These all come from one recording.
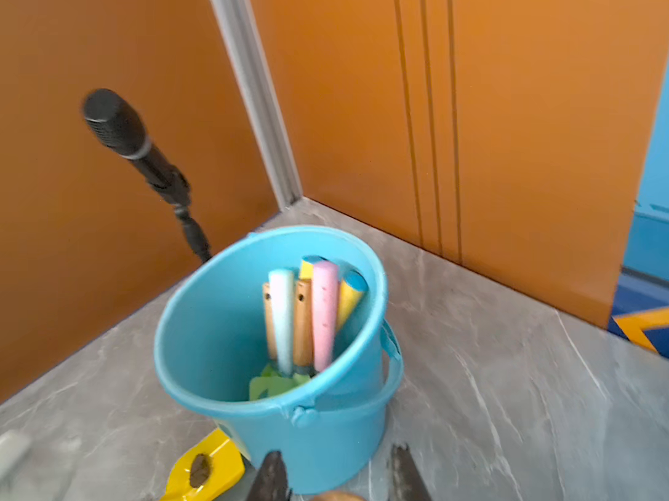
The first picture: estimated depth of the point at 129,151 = 43 cm
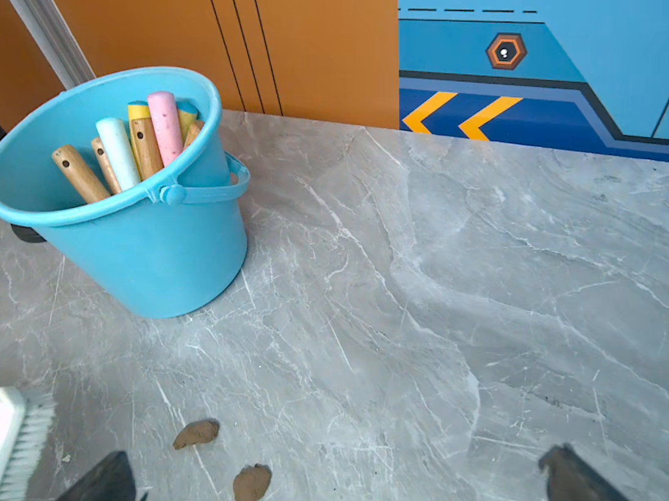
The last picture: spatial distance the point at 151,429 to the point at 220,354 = 8 cm
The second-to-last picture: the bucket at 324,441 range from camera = 35 cm
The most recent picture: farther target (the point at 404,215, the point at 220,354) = the point at 404,215
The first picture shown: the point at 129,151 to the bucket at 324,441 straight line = 33 cm
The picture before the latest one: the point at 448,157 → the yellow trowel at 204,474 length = 45 cm
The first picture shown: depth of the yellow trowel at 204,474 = 45 cm
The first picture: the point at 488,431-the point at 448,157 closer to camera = the point at 488,431
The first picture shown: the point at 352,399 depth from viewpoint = 34 cm
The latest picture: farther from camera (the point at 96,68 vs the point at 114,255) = the point at 96,68
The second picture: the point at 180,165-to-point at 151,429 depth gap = 6 cm
